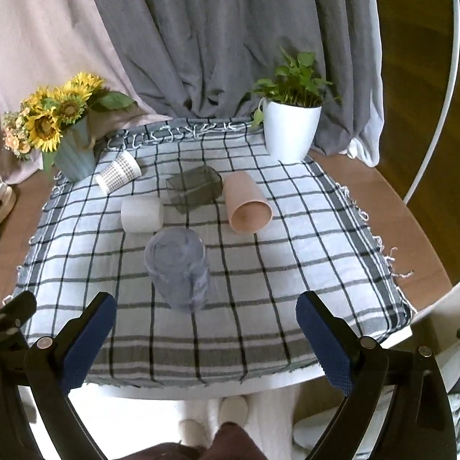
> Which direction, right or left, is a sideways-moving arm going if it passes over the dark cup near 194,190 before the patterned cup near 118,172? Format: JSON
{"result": "left"}
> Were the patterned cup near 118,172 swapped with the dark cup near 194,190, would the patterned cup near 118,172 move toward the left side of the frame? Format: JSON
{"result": "no"}
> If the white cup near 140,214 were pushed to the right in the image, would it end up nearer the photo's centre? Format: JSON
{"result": "yes"}
